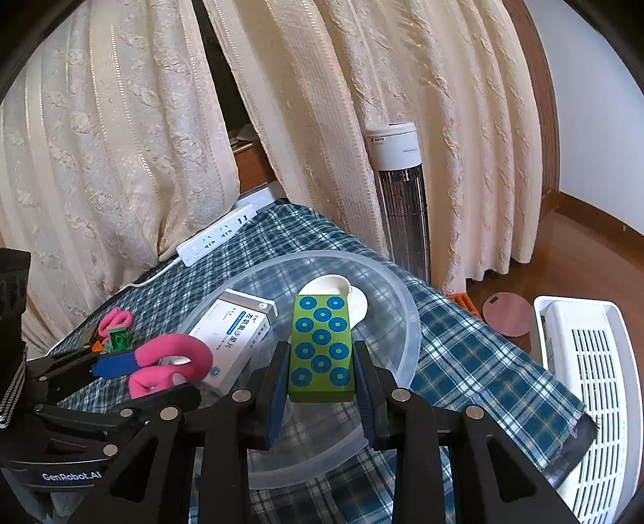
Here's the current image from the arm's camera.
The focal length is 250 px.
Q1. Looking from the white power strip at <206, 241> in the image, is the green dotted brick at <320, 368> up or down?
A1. down

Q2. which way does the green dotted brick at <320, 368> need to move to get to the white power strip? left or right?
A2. left

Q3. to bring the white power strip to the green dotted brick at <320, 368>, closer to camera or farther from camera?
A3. closer

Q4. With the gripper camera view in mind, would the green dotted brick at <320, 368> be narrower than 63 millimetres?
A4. yes

